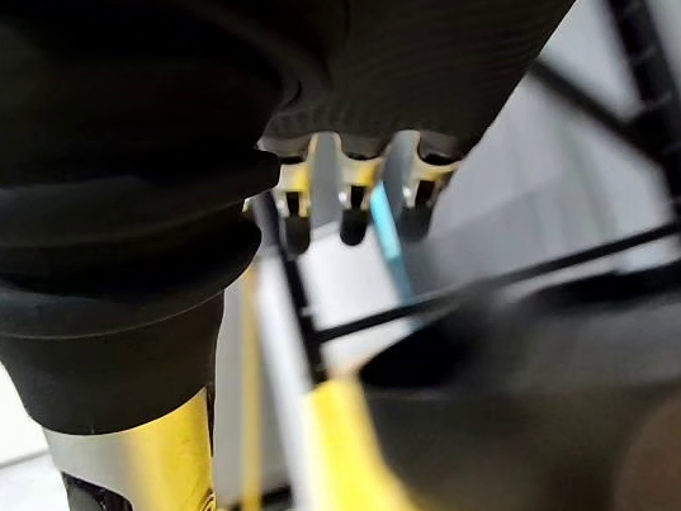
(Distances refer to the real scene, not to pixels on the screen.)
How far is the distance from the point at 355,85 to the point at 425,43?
14 mm

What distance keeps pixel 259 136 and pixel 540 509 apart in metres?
0.120

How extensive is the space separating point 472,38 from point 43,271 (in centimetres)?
7.7

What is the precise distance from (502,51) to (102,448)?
10.3 cm

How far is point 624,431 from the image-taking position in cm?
10.2

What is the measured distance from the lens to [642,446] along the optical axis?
0.100m

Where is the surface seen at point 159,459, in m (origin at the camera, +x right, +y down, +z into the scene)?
(-0.037, 0.042, 0.074)

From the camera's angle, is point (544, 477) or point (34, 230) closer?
point (34, 230)

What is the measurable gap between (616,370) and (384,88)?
0.459ft

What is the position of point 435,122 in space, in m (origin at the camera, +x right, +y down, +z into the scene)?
(0.021, -0.030, 0.089)

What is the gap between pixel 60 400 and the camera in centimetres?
6.3

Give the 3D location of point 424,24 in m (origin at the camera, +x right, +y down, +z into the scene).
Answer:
(0.013, -0.036, 0.063)

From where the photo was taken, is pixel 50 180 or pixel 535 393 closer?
pixel 50 180

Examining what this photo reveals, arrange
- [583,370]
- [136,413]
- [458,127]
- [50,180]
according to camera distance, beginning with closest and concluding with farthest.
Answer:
[50,180]
[136,413]
[458,127]
[583,370]

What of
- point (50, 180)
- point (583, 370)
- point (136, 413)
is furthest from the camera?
point (583, 370)

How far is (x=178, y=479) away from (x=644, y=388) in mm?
117

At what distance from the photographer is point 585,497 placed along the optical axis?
0.102 meters

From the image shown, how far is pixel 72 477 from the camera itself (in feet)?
0.242

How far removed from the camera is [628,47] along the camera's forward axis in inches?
19.90

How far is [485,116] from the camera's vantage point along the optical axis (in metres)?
0.085

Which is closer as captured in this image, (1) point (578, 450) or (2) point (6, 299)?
(2) point (6, 299)

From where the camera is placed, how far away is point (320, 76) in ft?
0.219

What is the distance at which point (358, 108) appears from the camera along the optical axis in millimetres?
83
